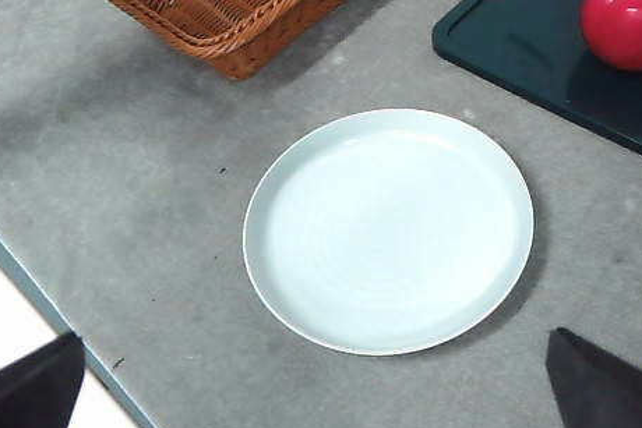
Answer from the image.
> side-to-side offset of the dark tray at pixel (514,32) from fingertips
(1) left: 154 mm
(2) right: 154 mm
(2)
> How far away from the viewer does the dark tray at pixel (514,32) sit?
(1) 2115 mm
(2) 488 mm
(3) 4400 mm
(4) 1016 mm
(2)
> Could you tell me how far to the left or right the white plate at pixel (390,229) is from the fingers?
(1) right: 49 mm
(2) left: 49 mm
(1)
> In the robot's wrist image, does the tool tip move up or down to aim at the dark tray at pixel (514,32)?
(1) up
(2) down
(1)
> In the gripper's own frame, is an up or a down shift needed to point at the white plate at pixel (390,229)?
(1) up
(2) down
(2)
